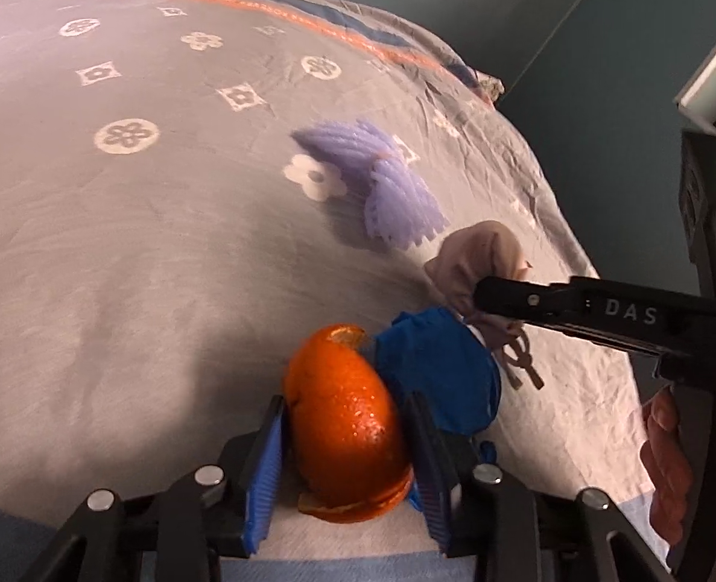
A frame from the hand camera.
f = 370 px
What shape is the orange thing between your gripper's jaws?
It is a rounded, curved shape, a bit like an egg.
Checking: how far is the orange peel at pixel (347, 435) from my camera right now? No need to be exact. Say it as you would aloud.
Ten centimetres
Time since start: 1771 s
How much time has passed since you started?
1771 seconds
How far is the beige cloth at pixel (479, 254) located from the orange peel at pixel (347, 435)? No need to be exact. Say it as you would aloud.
Thirteen centimetres
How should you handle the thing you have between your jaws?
Grip it gently, because squeezing too hard could crush or tear it.
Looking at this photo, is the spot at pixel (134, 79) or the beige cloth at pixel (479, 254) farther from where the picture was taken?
The spot at pixel (134, 79)
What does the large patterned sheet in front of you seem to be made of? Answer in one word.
Fabric
